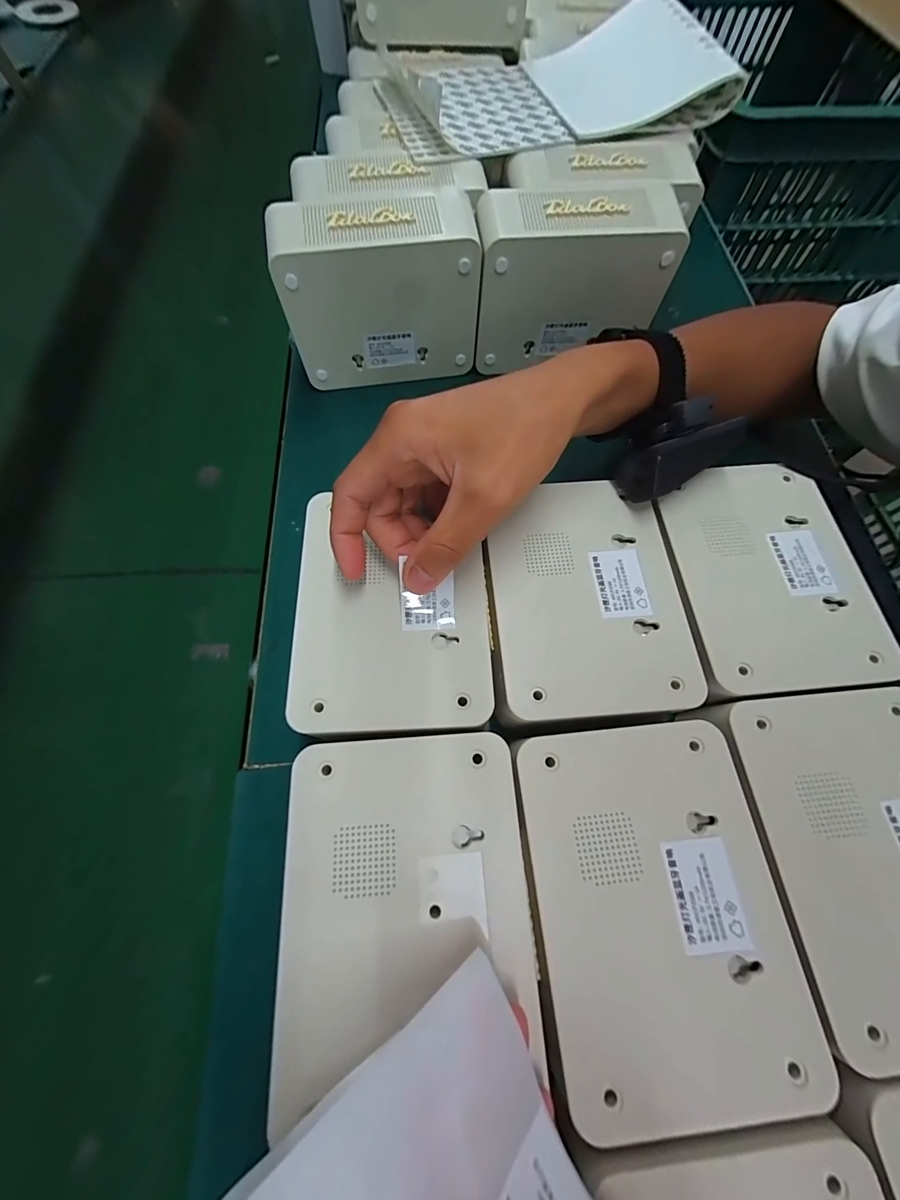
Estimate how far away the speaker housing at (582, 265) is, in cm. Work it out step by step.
Edge pixels: (481, 243), (688, 243)
Real size ~ 16.4 cm
Size in pixels = 688 - 481 = 207 px
Focal length ~ 400 px
Depth = focal length * real size / size in pixels = 400 * 16.4 / 207 = 31.7 cm
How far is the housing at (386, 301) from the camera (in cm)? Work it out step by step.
Edge pixels: (269, 273), (480, 273)
Real size ~ 16.2 cm
Size in pixels = 480 - 269 = 211 px
Depth = focal length * real size / size in pixels = 400 * 16.2 / 211 = 30.7 cm
